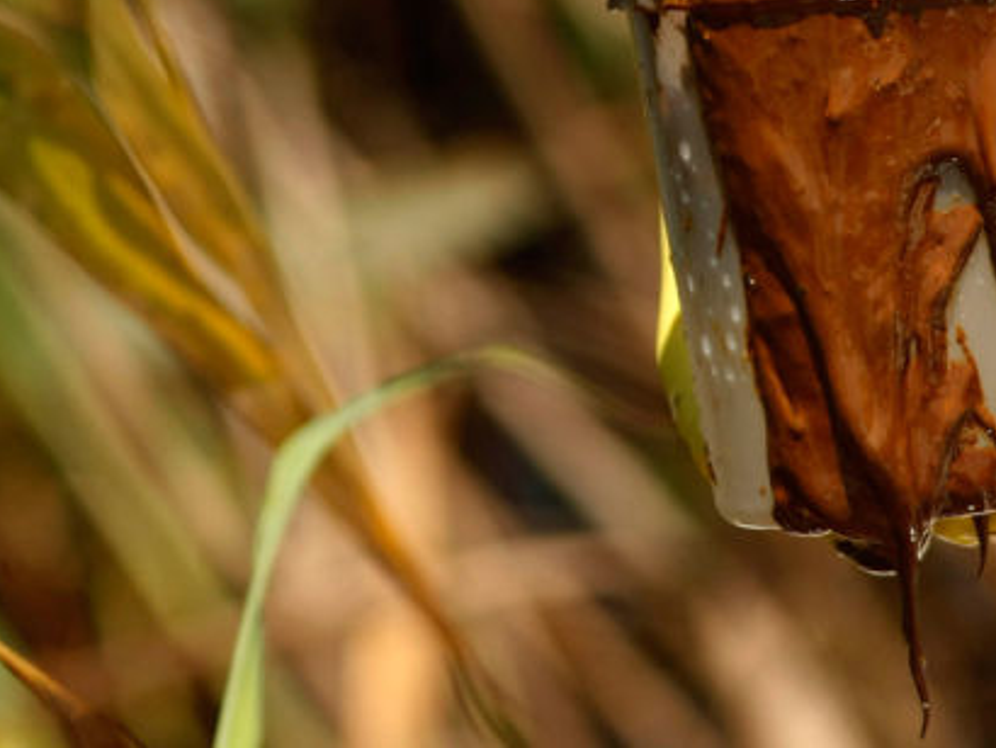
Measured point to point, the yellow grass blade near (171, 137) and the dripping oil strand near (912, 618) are 166 millimeters apart.
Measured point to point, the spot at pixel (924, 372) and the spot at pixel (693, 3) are 80 millimeters apart.
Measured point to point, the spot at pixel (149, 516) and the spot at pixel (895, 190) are 412 millimeters apart.
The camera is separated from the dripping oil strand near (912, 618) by 539 millimeters.
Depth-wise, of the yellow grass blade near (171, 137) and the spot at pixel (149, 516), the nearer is the yellow grass blade near (171, 137).
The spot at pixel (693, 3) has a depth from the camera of 526 millimeters.
